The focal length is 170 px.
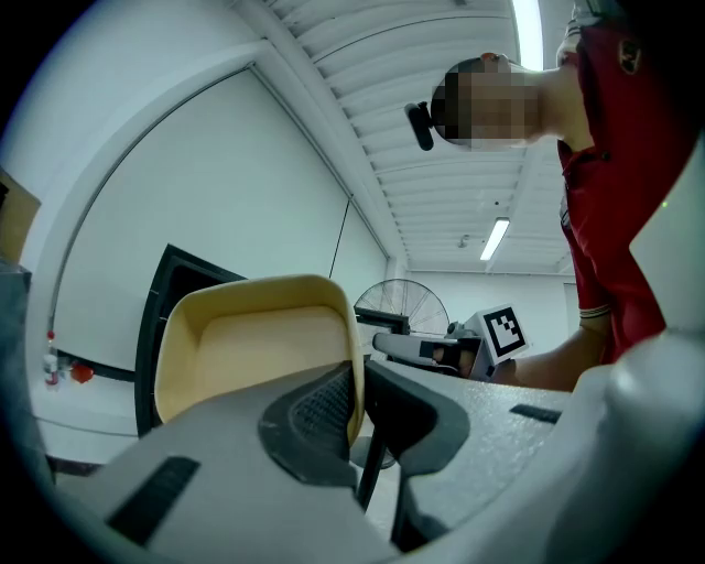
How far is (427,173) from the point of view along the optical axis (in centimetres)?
184.7

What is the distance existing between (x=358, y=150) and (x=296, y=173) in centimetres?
88.6

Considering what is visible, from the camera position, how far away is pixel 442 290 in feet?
12.47

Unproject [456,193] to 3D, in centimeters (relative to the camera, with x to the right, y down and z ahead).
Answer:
(147.1, -126.3, 199.1)

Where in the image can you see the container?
[248,343]

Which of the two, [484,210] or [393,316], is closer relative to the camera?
[393,316]

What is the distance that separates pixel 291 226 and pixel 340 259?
770 millimetres

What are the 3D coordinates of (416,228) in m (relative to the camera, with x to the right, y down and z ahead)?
(1.218, -1.020, 2.996)

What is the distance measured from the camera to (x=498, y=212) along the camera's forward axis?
200.4 cm

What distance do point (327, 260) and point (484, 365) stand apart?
1675 millimetres

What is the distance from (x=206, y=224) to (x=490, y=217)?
345.9 cm

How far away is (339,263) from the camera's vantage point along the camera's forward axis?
6.270ft

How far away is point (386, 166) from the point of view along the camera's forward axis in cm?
190.9

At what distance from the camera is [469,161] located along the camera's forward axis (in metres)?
1.49

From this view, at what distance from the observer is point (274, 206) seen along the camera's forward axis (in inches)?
44.47

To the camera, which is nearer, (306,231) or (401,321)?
(401,321)

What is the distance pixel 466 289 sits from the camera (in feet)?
11.73

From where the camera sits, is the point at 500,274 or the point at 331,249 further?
the point at 500,274
